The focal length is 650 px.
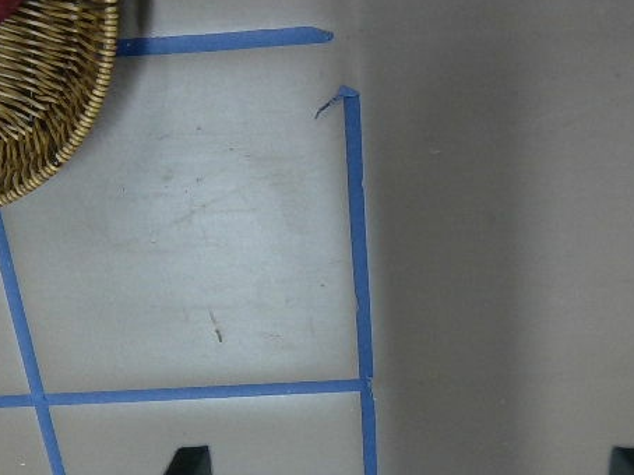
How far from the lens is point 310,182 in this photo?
416 mm

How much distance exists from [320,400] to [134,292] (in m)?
0.15

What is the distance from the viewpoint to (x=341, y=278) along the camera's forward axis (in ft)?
1.44

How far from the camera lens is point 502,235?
16.56 inches

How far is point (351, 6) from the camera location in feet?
1.25

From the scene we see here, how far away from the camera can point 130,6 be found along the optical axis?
0.39 m

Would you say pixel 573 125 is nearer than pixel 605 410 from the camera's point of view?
Yes

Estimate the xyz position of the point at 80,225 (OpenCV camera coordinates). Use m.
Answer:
(-0.154, -0.008, 0.435)

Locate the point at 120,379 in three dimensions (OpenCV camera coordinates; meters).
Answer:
(-0.140, 0.102, 0.473)

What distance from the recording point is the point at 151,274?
17.48 inches

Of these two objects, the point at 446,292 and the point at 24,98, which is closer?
the point at 24,98

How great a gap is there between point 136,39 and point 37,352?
23.1 centimetres

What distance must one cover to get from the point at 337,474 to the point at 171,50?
323 millimetres

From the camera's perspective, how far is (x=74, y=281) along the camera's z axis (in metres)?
0.45

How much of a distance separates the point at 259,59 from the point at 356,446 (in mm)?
284

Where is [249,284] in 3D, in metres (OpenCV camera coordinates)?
(-0.045, 0.032, 0.442)

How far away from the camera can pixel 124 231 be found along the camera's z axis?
0.43m

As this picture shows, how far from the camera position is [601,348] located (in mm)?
444

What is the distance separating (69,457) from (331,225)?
0.27 meters

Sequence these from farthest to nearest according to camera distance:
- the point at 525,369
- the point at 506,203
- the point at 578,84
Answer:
the point at 525,369
the point at 506,203
the point at 578,84

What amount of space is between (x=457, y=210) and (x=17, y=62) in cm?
28.1

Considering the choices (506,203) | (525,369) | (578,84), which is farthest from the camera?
(525,369)

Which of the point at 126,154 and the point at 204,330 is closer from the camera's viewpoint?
the point at 126,154
